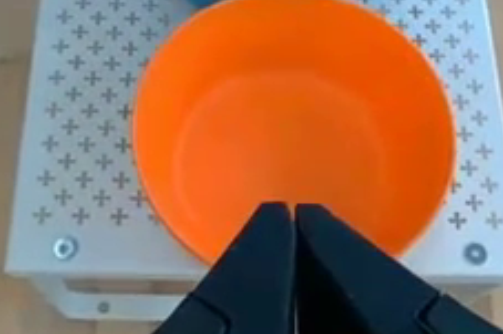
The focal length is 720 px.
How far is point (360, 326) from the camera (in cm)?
7.2
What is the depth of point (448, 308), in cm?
7.3
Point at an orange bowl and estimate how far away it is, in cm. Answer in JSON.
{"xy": [291, 100], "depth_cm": 29.6}
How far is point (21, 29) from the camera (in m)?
0.49
